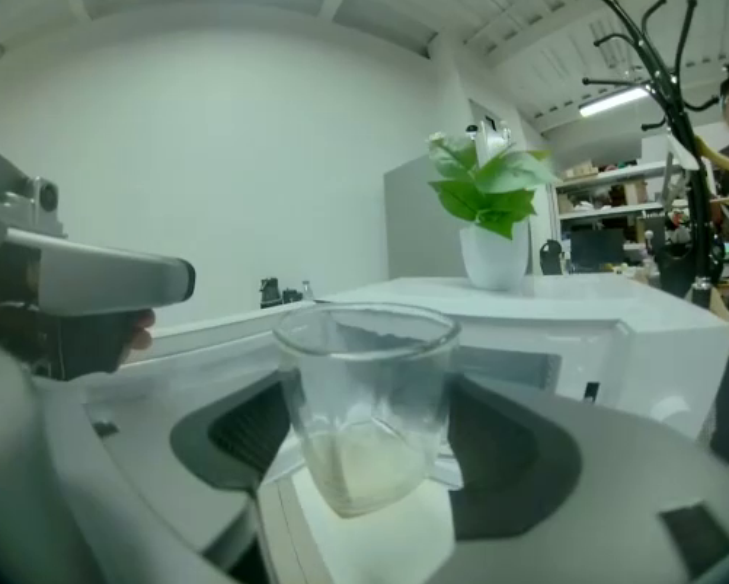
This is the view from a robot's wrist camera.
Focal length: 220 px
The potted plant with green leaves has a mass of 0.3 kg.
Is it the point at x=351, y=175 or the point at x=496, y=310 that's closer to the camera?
Going with the point at x=496, y=310.
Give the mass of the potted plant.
0.3 kg
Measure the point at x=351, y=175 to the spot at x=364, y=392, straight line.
Somewhere around 111.8 centimeters.
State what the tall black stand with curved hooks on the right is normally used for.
Hanging coats and hats.
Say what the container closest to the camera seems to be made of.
It seems to be made of clear glass or transparent plastic.
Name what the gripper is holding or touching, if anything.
A clear drinking glass.
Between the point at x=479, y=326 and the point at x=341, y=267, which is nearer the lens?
The point at x=479, y=326 is in front.
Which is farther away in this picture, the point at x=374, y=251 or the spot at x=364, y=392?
The point at x=374, y=251 is the more distant one.
